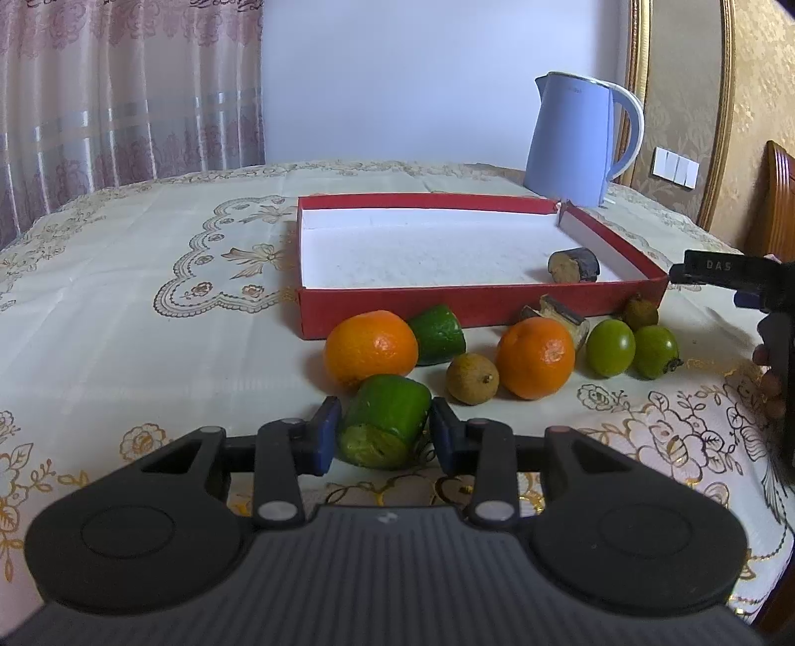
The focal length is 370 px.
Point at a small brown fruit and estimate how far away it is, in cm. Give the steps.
Position in the image: (473, 377)
Opposite edges: (446, 370), (497, 387)
Span in pixels = √((497 − 446)² + (387 − 370)²) = 54 px
True span ≈ 2.7 cm
Distance = focal length × true span ÷ span in pixels = 370 × 2.7 ÷ 54 = 18.5 cm
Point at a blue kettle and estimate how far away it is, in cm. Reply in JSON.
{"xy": [570, 160], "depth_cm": 52.3}
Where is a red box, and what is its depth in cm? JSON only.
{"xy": [404, 254], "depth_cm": 31.9}
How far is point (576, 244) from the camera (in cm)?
38.0
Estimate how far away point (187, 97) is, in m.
0.85
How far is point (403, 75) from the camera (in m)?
1.02
